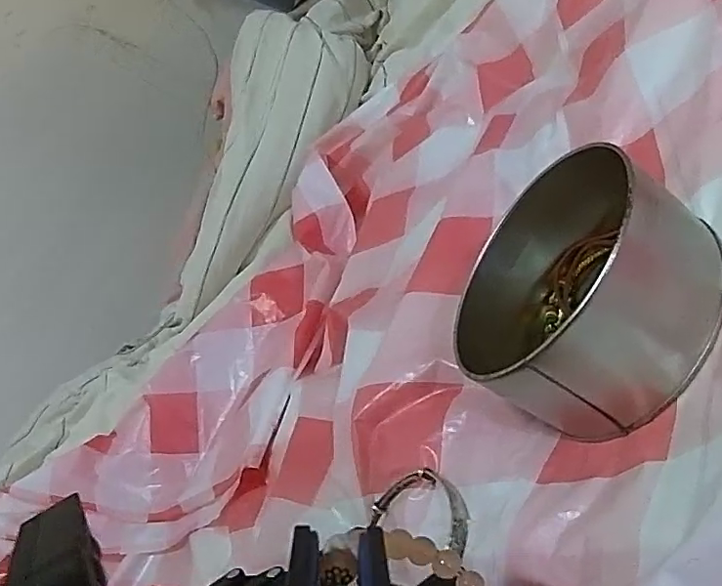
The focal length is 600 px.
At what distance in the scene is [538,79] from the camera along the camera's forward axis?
1.293 ft

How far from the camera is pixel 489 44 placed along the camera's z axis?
0.48 metres

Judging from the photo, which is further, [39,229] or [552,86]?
[39,229]

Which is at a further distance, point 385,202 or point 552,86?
point 385,202

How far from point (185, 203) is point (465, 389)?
1.01 metres

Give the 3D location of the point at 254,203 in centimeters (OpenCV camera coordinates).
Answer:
(-13.2, -11.4, 74.4)

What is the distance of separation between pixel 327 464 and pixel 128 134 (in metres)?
1.07

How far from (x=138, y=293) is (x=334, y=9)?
23.91 inches

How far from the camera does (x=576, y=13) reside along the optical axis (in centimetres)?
37.6

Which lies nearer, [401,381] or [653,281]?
[653,281]

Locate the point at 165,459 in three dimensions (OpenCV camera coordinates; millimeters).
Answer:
(-180, 149, 517)

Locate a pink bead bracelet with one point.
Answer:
(472, 577)

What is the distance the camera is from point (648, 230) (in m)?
0.17

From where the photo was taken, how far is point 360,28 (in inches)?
34.94

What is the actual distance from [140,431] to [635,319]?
1.575 feet

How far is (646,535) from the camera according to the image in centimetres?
14.3

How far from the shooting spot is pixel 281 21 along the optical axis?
0.85 m

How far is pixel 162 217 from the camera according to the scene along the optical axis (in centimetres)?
114.0
